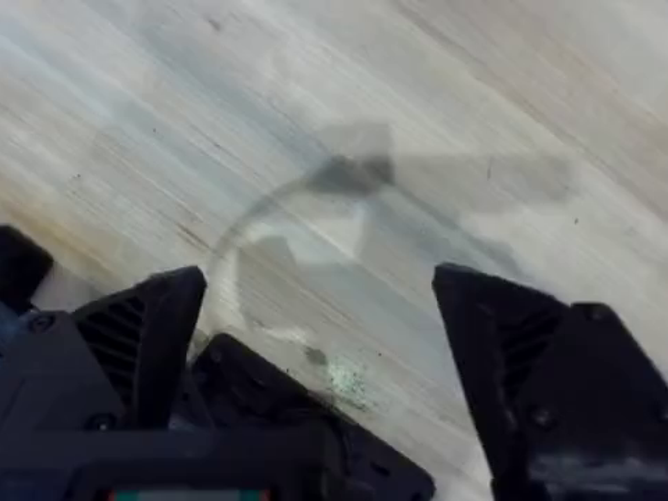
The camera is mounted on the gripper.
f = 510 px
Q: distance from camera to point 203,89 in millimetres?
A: Around 331 mm
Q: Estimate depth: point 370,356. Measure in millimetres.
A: Around 369 mm
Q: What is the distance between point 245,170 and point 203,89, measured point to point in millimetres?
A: Around 59 mm
